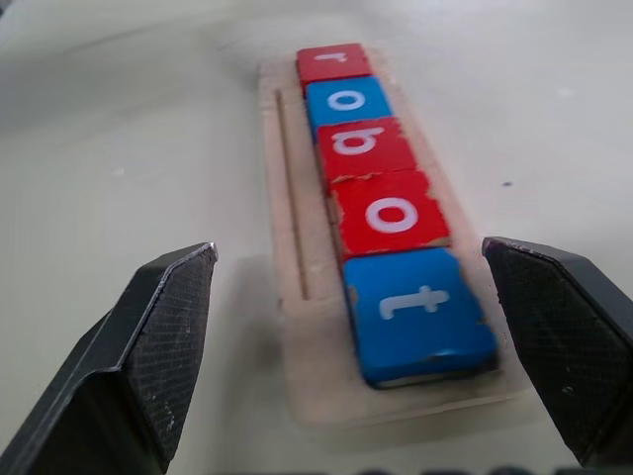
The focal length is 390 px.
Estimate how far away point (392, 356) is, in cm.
8.4
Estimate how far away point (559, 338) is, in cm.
7.1
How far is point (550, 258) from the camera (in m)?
0.07
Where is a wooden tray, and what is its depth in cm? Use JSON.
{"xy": [330, 396], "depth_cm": 8.9}
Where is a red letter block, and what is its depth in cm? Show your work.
Position in the image: (361, 148)
Endpoints: (323, 159), (404, 138)
Span in the image = sqrt((404 - 323)**2 + (159 - 138)**2) = 84 px
Real span ~ 2.9 cm
Depth = focal length * real span / span in the image = 390 * 2.9 / 84 = 13.5 cm
